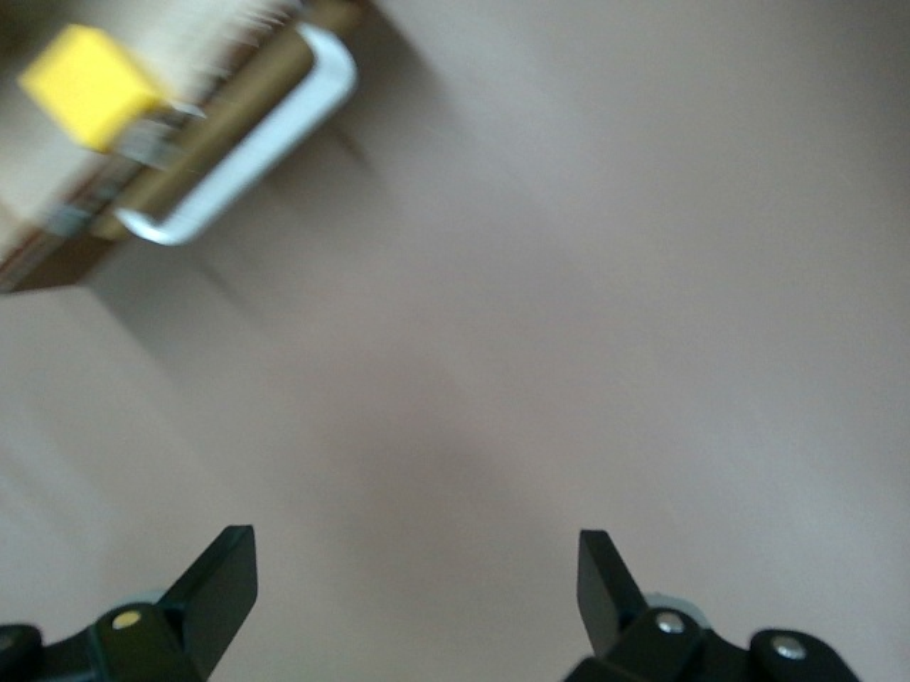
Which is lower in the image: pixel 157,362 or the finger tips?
the finger tips
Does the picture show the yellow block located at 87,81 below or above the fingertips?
above
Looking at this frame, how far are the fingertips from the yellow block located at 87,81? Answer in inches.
12.7
